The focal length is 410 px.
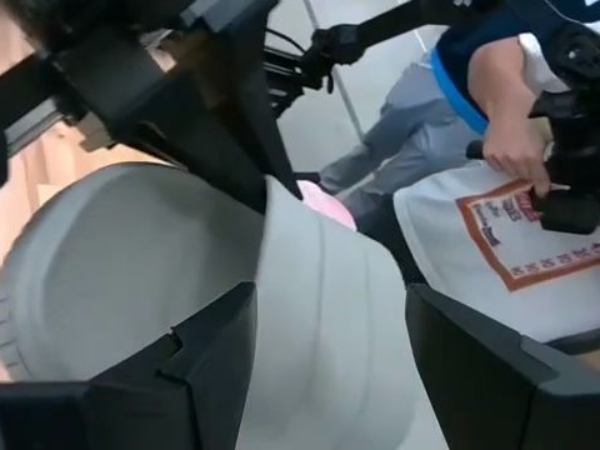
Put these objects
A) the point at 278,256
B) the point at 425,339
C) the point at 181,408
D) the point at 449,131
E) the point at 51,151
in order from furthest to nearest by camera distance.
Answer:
1. the point at 449,131
2. the point at 51,151
3. the point at 278,256
4. the point at 425,339
5. the point at 181,408

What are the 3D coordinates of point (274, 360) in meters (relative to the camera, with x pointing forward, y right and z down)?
(0.114, -0.007, 0.039)

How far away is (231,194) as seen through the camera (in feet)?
0.535

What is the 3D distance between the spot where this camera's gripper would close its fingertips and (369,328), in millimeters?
33

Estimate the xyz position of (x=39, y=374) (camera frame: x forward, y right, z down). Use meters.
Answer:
(0.096, -0.063, 0.036)

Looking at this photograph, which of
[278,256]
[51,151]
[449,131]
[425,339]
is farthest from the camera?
[449,131]

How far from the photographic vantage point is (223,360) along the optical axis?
72mm

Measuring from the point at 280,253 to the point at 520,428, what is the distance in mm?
79

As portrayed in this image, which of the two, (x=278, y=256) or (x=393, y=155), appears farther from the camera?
(x=393, y=155)

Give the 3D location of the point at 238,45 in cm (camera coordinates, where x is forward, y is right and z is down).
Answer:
(13.2, -2.0, -5.9)

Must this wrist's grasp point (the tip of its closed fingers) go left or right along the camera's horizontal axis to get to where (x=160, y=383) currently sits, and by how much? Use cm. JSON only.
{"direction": "left", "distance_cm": 2.9}

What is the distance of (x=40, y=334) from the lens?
0.317ft

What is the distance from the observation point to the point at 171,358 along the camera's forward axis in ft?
0.210

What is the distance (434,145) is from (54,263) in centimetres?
135.7

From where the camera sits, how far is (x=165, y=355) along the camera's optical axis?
65 mm

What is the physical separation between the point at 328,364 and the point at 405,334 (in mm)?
37

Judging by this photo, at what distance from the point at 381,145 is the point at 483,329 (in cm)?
143.8

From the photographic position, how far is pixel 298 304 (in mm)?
121

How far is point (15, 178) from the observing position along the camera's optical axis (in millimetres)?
472

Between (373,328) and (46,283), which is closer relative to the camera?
(46,283)

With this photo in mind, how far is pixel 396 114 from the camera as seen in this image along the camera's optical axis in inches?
53.32

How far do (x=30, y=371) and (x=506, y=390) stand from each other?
0.103 meters

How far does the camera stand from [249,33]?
0.440ft

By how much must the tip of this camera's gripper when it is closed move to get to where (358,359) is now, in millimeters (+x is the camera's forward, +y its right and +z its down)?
(21, 10, 23)

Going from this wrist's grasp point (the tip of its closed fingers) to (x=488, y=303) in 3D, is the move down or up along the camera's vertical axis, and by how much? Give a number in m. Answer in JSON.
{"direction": "down", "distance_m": 0.152}

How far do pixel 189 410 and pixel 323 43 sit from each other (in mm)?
906

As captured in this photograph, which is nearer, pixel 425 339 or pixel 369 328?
pixel 425 339
